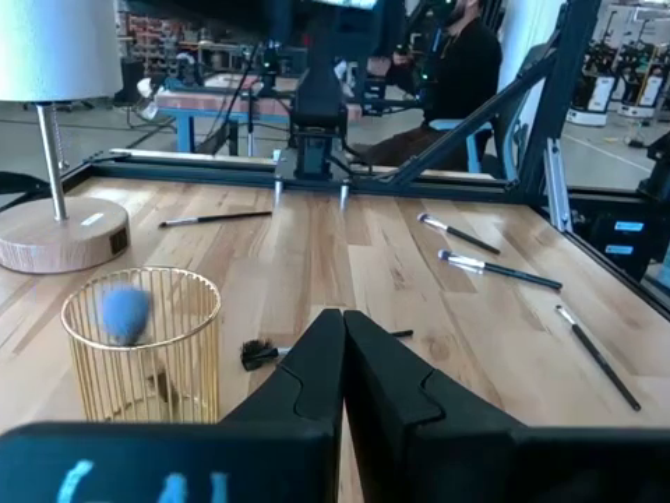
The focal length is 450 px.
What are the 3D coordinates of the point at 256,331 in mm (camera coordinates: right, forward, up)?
(-67, 380, -68)

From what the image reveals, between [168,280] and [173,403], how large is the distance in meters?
0.081

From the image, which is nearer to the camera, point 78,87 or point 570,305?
point 78,87

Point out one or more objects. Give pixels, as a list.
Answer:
- small clear cup [143, 347]

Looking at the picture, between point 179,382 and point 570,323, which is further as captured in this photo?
point 570,323

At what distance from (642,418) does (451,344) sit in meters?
0.140

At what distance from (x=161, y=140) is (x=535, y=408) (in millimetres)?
3274

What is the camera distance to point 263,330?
38.3 centimetres

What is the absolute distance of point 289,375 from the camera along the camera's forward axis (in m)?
0.071

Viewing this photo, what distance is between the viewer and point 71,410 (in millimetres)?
283

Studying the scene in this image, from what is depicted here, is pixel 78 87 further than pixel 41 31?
Yes

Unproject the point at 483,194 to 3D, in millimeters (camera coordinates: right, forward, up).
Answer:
(239, 749, 91)

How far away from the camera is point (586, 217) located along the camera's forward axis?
2.463 feet

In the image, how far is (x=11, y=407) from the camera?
27.9cm

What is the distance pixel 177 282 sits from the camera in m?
0.277

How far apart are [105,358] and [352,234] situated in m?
0.418

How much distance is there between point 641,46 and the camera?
3.515 meters

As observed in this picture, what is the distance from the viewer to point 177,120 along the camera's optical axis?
1745mm
